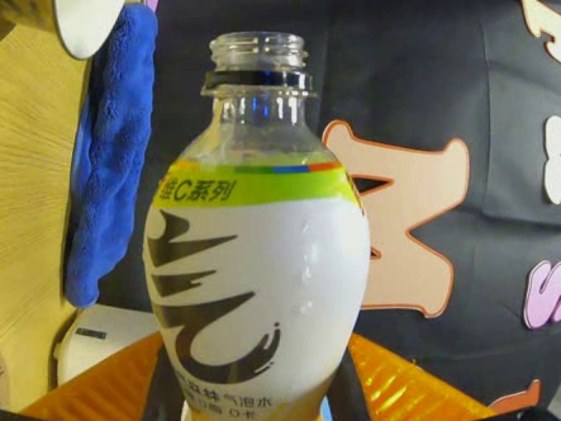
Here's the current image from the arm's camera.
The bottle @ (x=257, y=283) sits 3.4 in from the camera.
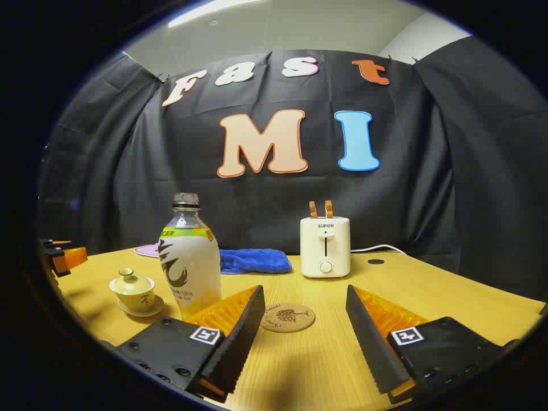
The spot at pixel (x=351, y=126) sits 27.8 in from the camera.
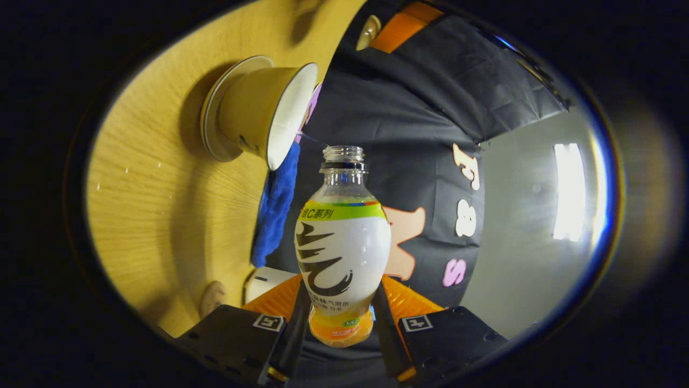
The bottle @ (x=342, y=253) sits 3.2 in from the camera.
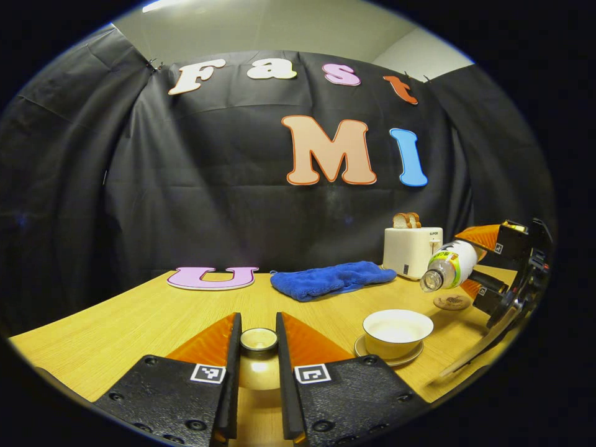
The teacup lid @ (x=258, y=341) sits 4.0 in from the camera.
